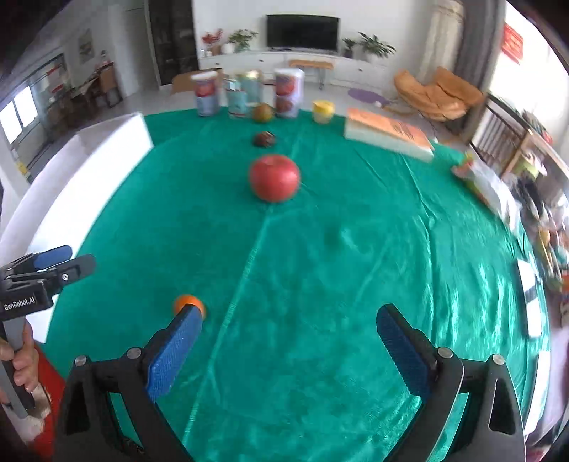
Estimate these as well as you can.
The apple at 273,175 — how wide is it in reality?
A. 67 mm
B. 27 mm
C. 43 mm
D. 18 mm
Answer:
A. 67 mm
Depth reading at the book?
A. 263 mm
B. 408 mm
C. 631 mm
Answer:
B. 408 mm
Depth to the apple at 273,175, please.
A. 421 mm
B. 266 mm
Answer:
B. 266 mm
